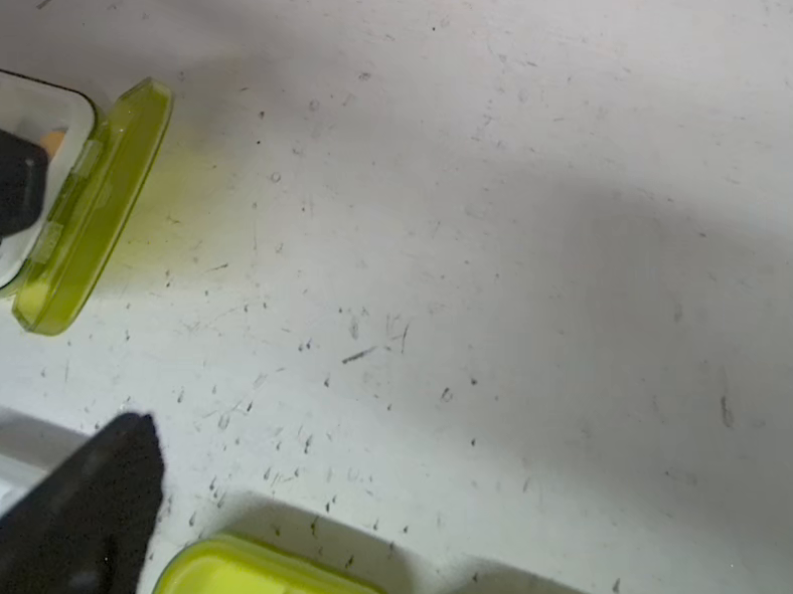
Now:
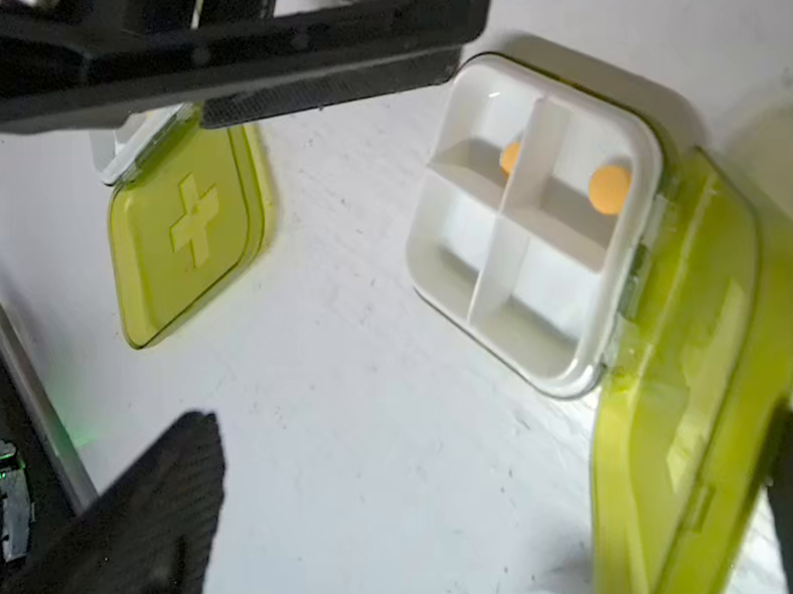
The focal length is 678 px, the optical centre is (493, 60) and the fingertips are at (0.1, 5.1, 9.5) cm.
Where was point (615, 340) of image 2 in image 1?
[41, 238]
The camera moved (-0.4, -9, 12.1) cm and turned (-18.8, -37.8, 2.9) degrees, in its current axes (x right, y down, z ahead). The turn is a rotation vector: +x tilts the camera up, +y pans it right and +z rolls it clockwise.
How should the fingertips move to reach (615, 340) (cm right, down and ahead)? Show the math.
Match in image 1: (41, 238)
Lens distortion: small
Without the rotation = (41, 238) rotated by (18.8, 37.8, -2.9) degrees = (552, 2)
Shift in y = 2 - 340 = -338 px
Pixels from centre = 2 - 60 = -58 px
Depth = (focal length × move down - pixels from centre × move ahead) / shift = (678 × (-9) - (-58) × 12.1) / (-338) = (-6102 - (-701.8)) / (-338) = -5400.2 / (-338) = 16.0 cm
Right of the camera ≈ 2.9 cm
Down from the camera ≈ 6.2 cm
Offset = (right, down, depth) - fingertips = (2.9, 6.2, 16.0) - (0.1, 5.1, 9.5) = (2.8, 1.1, 6.5) cm
Is that point where the fingertips would close? no
